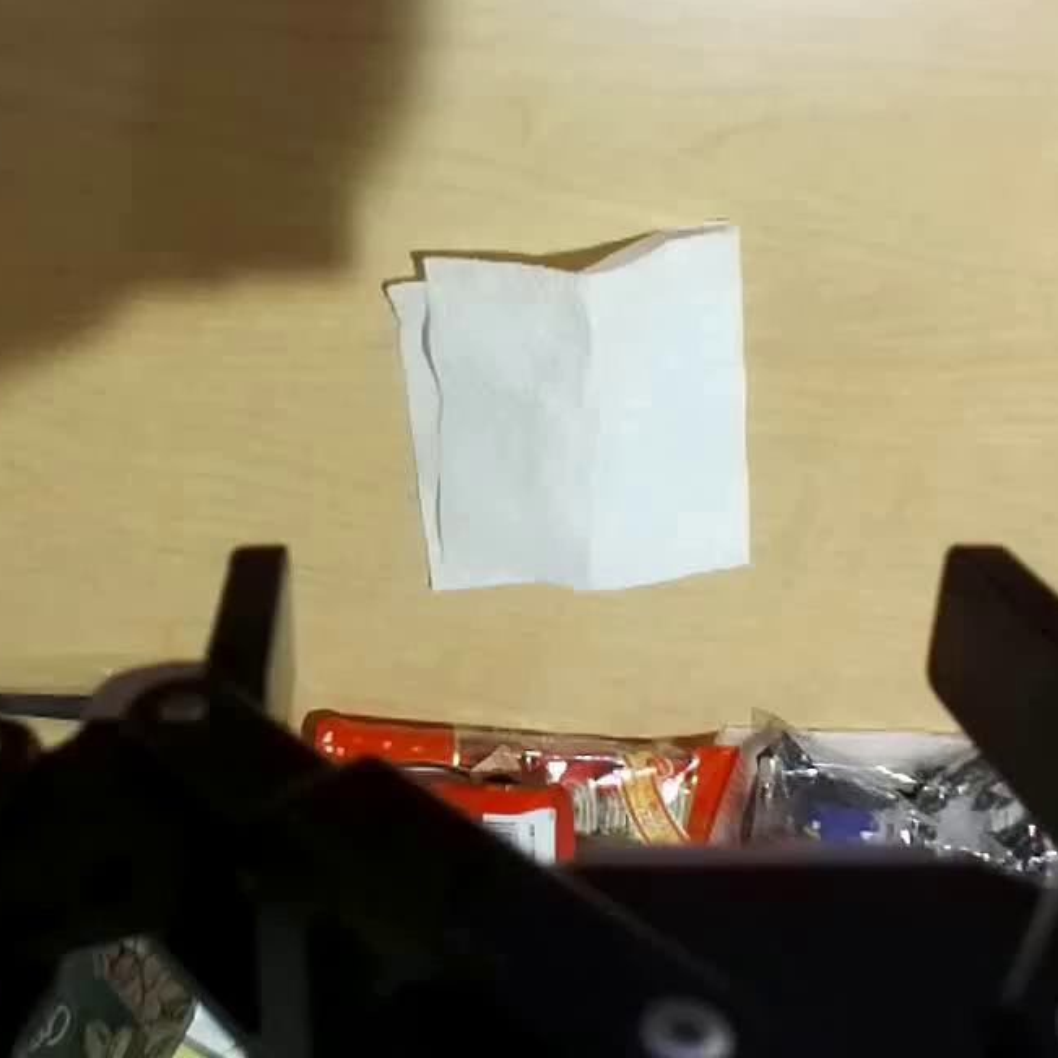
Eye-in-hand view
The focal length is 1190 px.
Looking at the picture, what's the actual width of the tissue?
Approximately 0.136 meters.
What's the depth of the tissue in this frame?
Roughly 0.483 meters.
